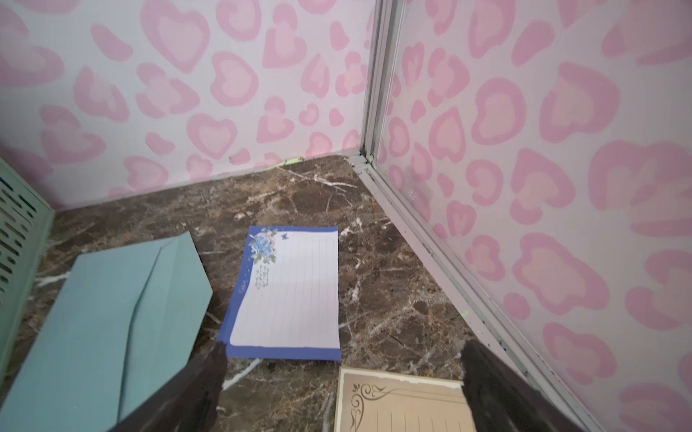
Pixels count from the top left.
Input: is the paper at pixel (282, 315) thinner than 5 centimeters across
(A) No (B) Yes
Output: A
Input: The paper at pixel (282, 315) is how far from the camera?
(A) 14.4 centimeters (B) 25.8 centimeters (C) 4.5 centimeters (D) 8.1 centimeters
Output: B
